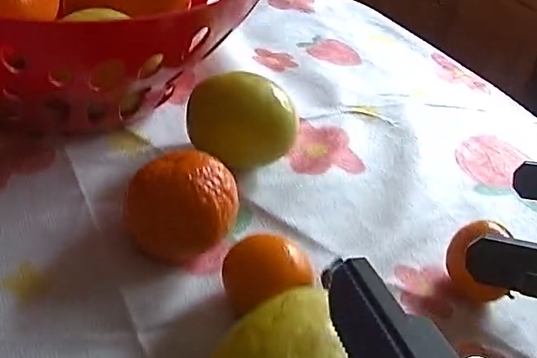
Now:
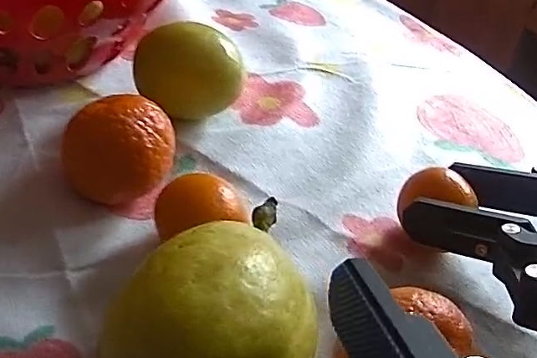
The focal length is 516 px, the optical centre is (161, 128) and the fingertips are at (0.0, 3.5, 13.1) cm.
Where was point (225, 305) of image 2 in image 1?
out of view
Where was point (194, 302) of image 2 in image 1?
out of view
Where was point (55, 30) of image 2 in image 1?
[113, 82]
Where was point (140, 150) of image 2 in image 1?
[209, 212]
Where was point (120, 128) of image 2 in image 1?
[190, 189]
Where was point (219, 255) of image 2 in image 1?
[313, 329]
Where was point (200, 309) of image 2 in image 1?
out of view
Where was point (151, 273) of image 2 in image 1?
[249, 349]
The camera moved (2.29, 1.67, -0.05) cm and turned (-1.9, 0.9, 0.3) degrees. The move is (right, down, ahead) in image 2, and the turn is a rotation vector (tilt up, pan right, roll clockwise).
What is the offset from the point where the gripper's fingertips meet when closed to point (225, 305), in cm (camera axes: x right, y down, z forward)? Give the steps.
Same point in image 1: out of view, so can't triangulate
Estimated depth ≈ 11.3 cm
Right of the camera ≈ 1.5 cm
Down from the camera ≈ 4.1 cm
Offset = (right, down, depth) - fingertips = (1.5, 4.1, 11.3) - (0.0, 3.5, 13.1) = (1.5, 0.6, -1.8) cm
Is that point where the fingertips would close? yes
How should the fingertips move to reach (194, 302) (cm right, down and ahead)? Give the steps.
Same point in image 1: out of view, so can't triangulate
Estimated depth ≈ 11.3 cm
Right of the camera ≈ 0.8 cm
Down from the camera ≈ 4.0 cm
Offset = (right, down, depth) - fingertips = (0.8, 4.0, 11.3) - (0.0, 3.5, 13.1) = (0.8, 0.5, -1.8) cm
Is that point where the fingertips would close? yes
